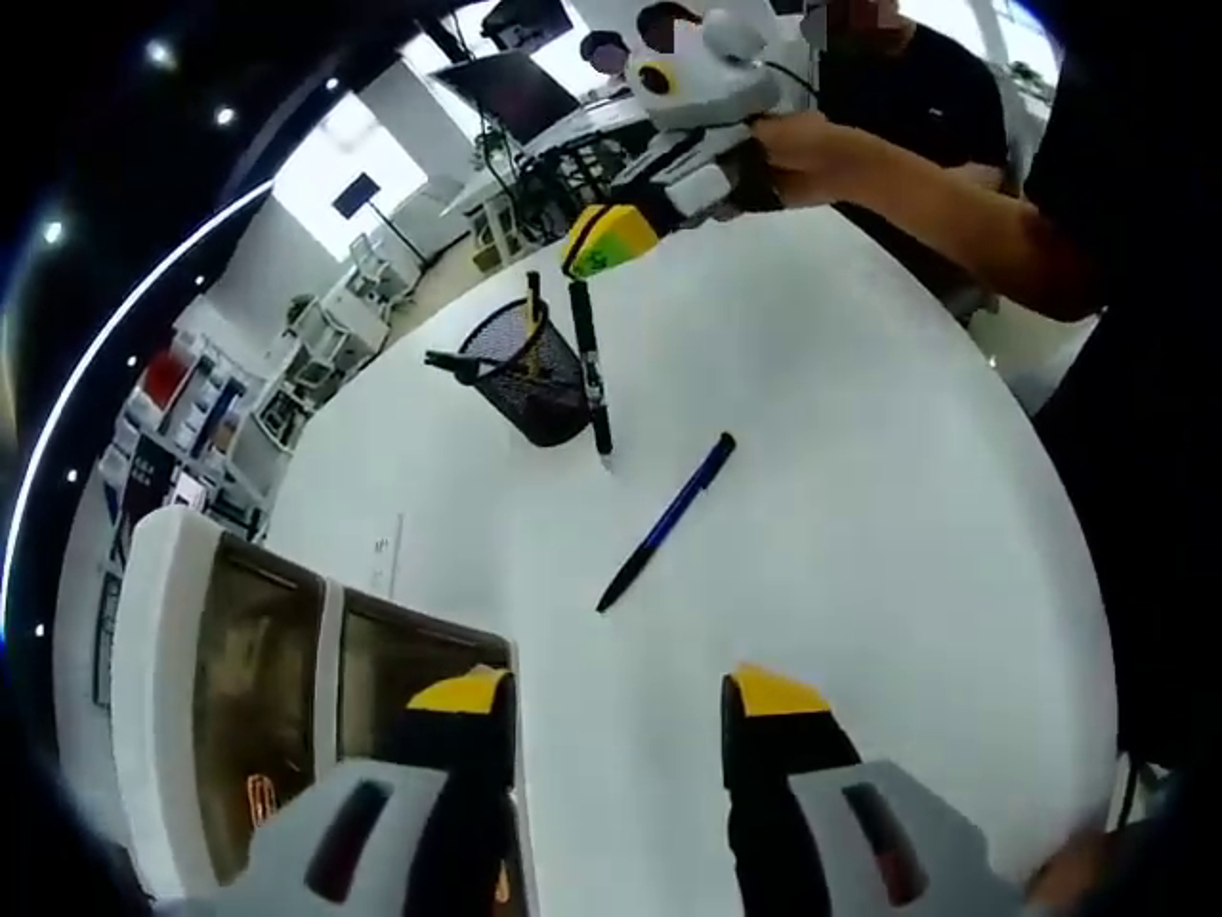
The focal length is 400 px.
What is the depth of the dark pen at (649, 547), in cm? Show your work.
Physical size ≈ 14.3 cm
Edge pixels: (600, 612), (732, 438)
Apparent size = √((732 − 600)² + (612 − 438)²) = 218 px
Depth = focal length × physical size / apparent size = 400 × 14.3 / 218 = 26.2 cm
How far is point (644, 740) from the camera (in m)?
0.200
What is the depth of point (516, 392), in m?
0.287
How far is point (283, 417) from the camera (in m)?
2.997
